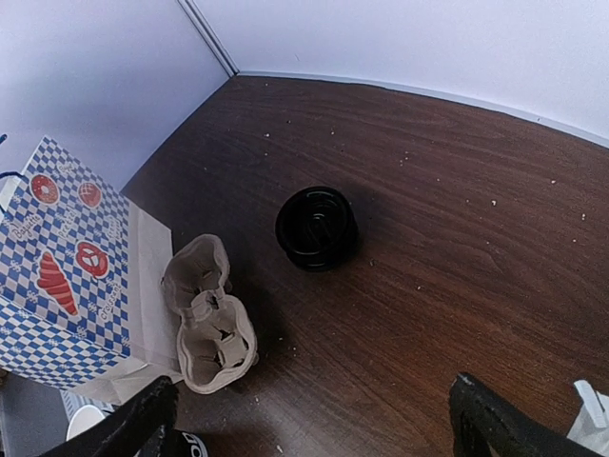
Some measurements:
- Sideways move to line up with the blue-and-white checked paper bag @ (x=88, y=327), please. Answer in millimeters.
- 222 millimeters to the left.
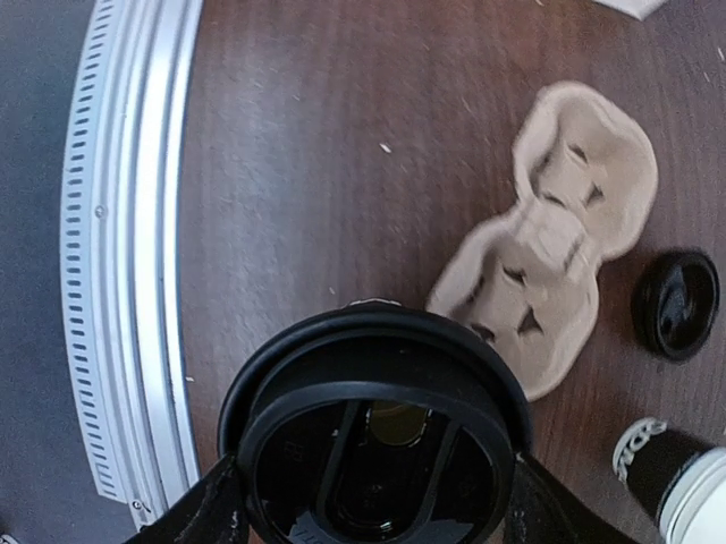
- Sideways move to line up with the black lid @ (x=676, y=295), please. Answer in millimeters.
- 246 millimeters to the right.
